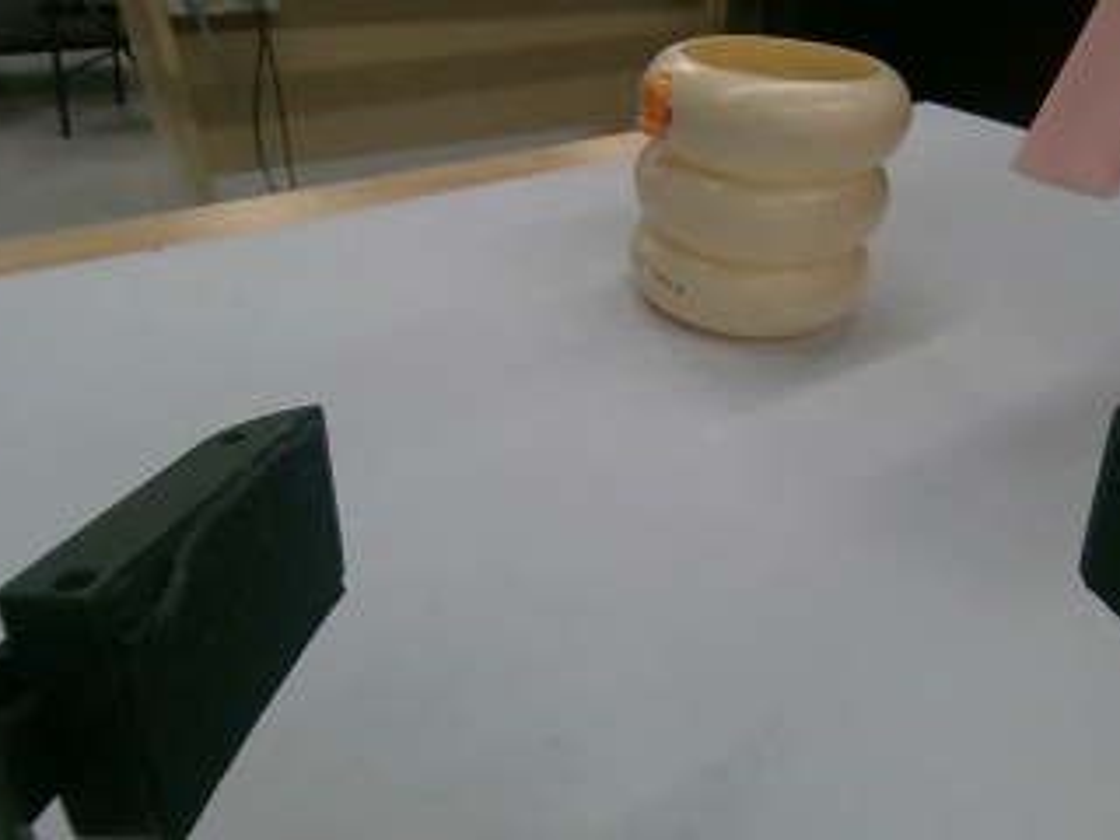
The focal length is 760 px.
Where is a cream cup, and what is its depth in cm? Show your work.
Location: (775, 110)
Opposite edges: (641, 96), (909, 122)
Size in pixels = √((909 − 641)² + (122 − 96)²) = 269 px
Real size ≈ 9.7 cm
Distance = focal length × real size / size in pixels = 760 × 9.7 / 269 = 27.4 cm
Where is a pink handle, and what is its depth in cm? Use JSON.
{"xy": [1079, 145], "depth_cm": 21.8}
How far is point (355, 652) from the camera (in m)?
0.180
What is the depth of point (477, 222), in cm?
39.2
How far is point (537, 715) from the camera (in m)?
0.169
